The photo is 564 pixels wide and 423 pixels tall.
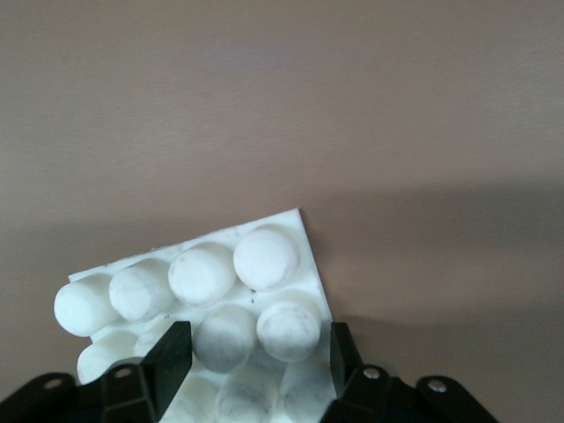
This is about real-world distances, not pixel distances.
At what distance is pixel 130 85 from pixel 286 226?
10.2 cm

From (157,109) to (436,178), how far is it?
13.3 centimetres

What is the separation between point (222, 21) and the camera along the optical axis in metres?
0.153

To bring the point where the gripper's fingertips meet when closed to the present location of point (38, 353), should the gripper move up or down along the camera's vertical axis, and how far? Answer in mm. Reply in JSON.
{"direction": "down", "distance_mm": 22}

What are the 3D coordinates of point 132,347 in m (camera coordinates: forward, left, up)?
(0.167, 0.075, -0.067)

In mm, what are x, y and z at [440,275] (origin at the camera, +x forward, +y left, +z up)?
(150, -69, -28)

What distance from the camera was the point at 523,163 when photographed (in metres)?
0.139

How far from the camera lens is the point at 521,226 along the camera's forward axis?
14.2cm

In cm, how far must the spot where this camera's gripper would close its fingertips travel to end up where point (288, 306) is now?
2.8

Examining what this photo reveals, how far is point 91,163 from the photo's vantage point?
0.174 metres

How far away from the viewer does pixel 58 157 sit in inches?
6.97

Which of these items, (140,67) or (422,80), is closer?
(422,80)

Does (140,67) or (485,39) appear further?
(140,67)

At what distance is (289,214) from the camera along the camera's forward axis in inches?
6.16

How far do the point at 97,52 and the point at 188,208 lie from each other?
3.48 inches

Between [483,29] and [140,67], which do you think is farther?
[140,67]

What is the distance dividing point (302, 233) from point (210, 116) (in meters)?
0.070

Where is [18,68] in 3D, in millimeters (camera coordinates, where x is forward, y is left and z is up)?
(174, 137, 75)

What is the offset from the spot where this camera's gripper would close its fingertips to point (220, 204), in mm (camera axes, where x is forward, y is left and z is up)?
(1, 20, 64)

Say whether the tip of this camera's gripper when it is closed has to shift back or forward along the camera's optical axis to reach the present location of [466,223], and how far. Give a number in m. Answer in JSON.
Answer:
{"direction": "back", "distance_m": 0.019}

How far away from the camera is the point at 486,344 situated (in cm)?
15.0

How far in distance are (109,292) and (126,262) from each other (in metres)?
0.024

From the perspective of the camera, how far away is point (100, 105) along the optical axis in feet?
0.554

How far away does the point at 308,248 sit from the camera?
0.154 m

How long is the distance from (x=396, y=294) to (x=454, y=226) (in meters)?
0.040
